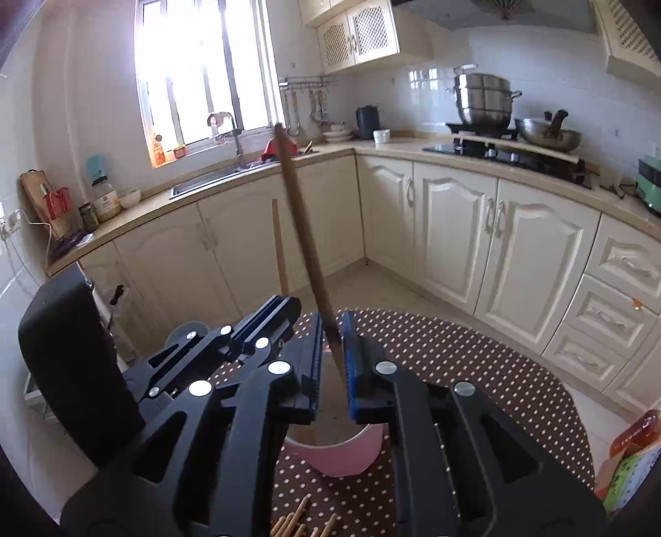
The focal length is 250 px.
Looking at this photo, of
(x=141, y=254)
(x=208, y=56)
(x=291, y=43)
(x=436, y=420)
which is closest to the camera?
(x=436, y=420)

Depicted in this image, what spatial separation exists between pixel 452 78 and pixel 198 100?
1.623 meters

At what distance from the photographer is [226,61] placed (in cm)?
126.5

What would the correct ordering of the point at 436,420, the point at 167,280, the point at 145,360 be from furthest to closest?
the point at 167,280
the point at 145,360
the point at 436,420

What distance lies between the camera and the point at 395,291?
4.727ft

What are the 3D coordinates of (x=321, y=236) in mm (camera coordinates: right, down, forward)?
(-60, -100, 1431)

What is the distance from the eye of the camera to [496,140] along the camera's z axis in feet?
2.527

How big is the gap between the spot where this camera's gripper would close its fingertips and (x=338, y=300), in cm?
133.5

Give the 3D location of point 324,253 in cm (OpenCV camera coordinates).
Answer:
(-4.7, -0.7, 148.5)

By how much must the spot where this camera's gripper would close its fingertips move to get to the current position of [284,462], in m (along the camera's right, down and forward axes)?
(-0.049, 0.169, 0.058)

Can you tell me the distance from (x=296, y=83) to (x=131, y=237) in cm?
146.7

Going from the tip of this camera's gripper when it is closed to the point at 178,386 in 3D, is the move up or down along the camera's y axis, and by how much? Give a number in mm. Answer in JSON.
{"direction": "down", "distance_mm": 38}

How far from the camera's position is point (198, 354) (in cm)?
12.8

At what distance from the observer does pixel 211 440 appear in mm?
52

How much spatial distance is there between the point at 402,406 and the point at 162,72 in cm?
193.8

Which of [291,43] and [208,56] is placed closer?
[208,56]

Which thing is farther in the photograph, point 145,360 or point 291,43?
point 291,43

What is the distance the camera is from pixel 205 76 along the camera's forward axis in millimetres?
1239

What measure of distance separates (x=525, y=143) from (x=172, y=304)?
1.716 m

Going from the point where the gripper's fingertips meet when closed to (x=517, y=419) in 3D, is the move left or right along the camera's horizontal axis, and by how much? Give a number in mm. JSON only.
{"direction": "right", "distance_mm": 194}

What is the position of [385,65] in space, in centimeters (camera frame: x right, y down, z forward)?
(35.6, -127.5, 134.1)

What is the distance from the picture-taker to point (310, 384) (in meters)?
0.075

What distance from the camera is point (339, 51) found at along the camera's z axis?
136.1 centimetres

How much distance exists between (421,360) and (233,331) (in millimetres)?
226

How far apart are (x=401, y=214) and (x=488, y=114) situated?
669mm

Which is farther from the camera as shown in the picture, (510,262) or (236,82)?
(236,82)

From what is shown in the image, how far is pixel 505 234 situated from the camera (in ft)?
2.614
